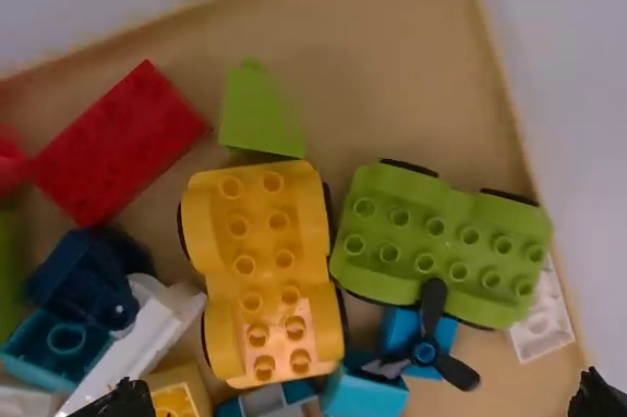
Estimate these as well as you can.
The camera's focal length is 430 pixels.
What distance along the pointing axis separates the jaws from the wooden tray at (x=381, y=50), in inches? ~5.5 inches.
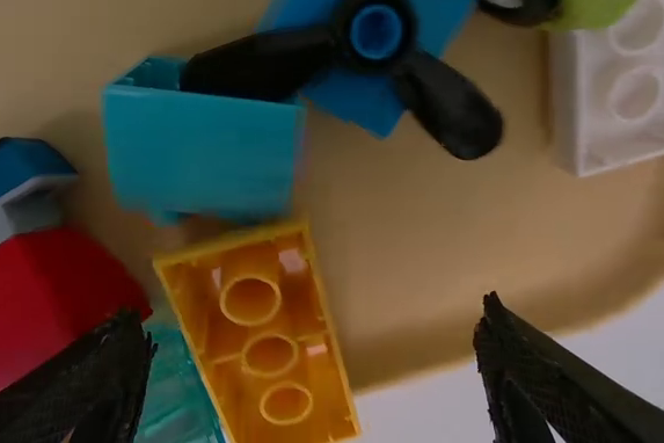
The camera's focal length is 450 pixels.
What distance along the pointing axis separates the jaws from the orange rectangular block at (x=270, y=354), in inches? ~0.3 inches.
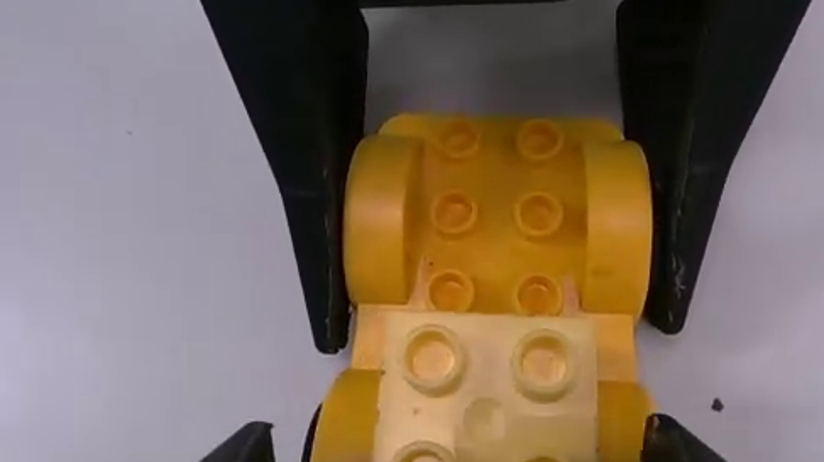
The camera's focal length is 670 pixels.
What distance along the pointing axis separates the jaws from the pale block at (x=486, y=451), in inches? ~0.2 inches.
